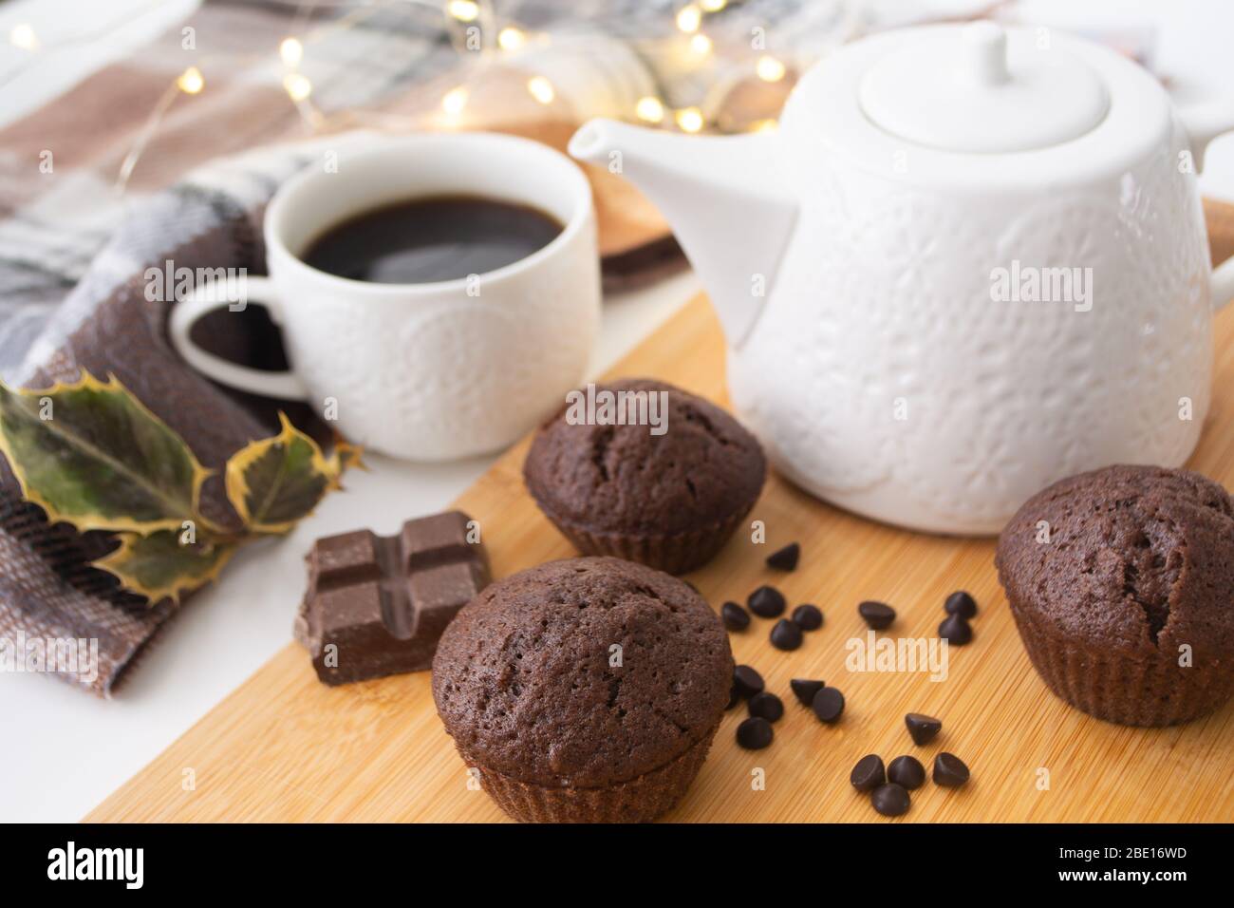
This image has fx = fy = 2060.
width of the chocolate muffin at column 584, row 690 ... 6.6 cm
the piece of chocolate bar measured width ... 4.9 cm
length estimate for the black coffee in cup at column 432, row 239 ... 7.2 cm
